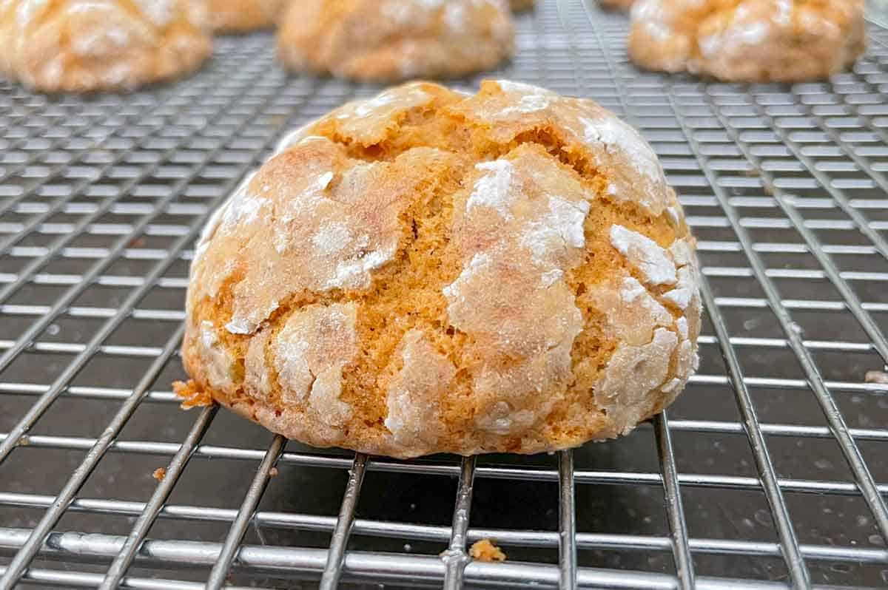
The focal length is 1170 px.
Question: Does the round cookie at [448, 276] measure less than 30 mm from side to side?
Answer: no

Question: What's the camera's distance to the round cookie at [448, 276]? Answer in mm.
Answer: Approximately 123 mm.

